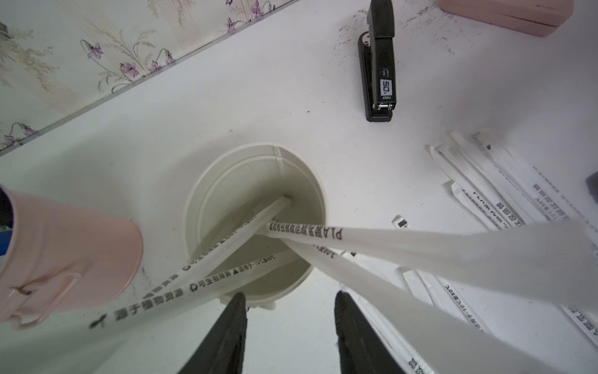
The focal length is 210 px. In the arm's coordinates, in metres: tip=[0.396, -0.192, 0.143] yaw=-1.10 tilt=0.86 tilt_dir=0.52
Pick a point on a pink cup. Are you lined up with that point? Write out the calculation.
Pink cup: pixel (69, 265)
Where the gripper would land, going straight down: (302, 287)
Offset right in the image ≈ -0.182 m
Offset up in the image ≈ 0.017 m
Image right, in the arm's axes = (cos(yaw), sin(yaw)) = (cos(-1.10), sin(-1.10)) = (0.454, -0.891)
Image up, in the arm's axes = (-sin(yaw), cos(yaw)) = (0.891, 0.454)
Move = offset right × image right + offset up × image up = -0.182 × (0.454, -0.891) + 0.017 × (0.891, 0.454) = (-0.067, 0.170) m
New position = tip + move = (0.396, -0.192) + (-0.067, 0.170) = (0.329, -0.022) m
Length of the move = √((-0.067)² + 0.170²) = 0.183 m
Lined up (within 0.02 m)? 0.183 ≥ 0.02, so no
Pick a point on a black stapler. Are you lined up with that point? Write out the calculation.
Black stapler: pixel (377, 52)
Where the gripper would land, going straight down: (302, 287)
Offset right in the image ≈ 0.098 m
Offset up in the image ≈ 0.252 m
Image right, in the arm's axes = (cos(yaw), sin(yaw)) = (cos(-1.10), sin(-1.10)) = (0.454, -0.891)
Image up, in the arm's axes = (-sin(yaw), cos(yaw)) = (0.891, 0.454)
Move = offset right × image right + offset up × image up = 0.098 × (0.454, -0.891) + 0.252 × (0.891, 0.454) = (0.269, 0.027) m
New position = tip + move = (0.396, -0.192) + (0.269, 0.027) = (0.665, -0.165) m
Length of the move = √(0.269² + 0.027²) = 0.270 m
Lined up (within 0.02 m)? 0.270 ≥ 0.02, so no
